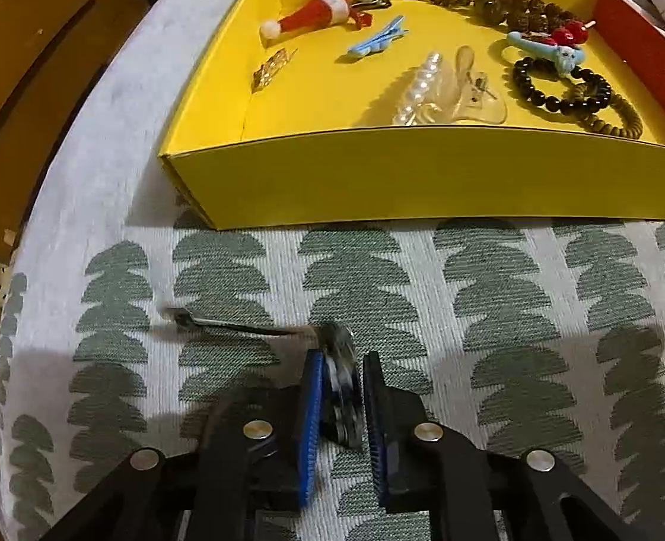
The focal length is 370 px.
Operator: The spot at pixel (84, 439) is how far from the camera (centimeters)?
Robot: ~13.1 cm
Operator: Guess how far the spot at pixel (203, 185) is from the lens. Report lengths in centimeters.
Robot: ~14.2 cm
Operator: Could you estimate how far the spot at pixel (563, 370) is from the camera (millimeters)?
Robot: ~137 mm
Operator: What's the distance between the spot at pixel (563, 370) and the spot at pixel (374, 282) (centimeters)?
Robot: ~9.8 cm
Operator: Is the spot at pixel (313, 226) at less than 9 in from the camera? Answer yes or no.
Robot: yes
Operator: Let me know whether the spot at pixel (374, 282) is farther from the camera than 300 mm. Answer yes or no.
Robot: no
